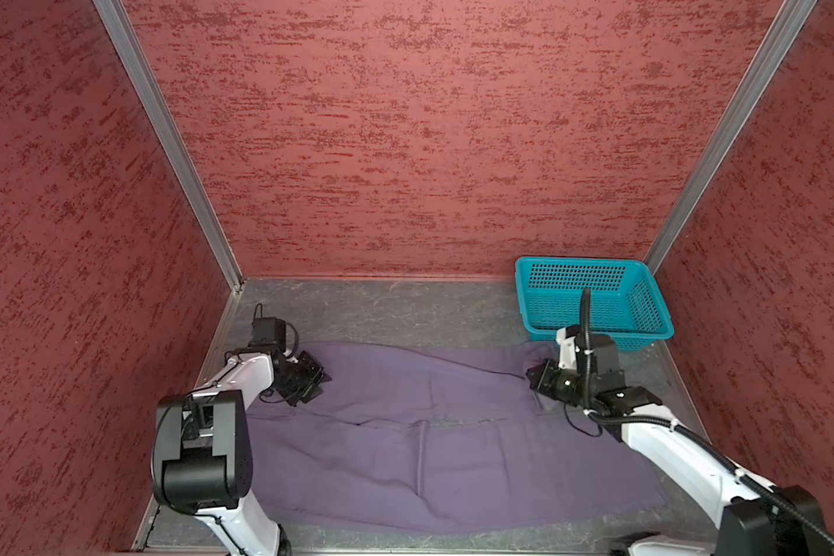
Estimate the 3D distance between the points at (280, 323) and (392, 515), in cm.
43.0
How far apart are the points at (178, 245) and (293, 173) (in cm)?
31.6
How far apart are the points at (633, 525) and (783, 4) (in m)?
0.99
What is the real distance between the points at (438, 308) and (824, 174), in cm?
81.0
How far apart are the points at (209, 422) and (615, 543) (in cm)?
64.1
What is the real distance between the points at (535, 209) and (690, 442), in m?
0.70
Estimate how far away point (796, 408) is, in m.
0.76
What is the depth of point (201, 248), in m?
1.10
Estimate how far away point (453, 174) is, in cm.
100.2
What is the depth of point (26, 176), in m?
0.60
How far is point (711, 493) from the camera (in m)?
0.48
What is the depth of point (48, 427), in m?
0.64
